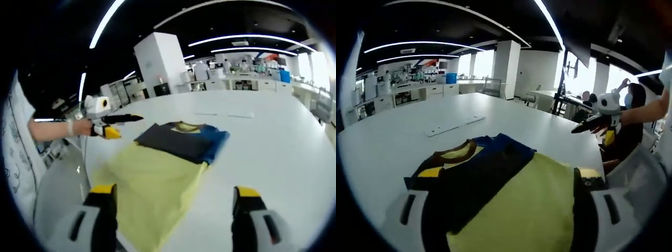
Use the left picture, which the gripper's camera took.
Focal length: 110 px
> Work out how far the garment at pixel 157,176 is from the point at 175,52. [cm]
354.3cm
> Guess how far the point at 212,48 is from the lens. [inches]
189.7in
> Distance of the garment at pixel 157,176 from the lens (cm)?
26.6cm
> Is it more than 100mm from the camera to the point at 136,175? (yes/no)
Yes
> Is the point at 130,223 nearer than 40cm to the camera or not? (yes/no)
Yes
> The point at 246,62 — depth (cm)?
399.5cm
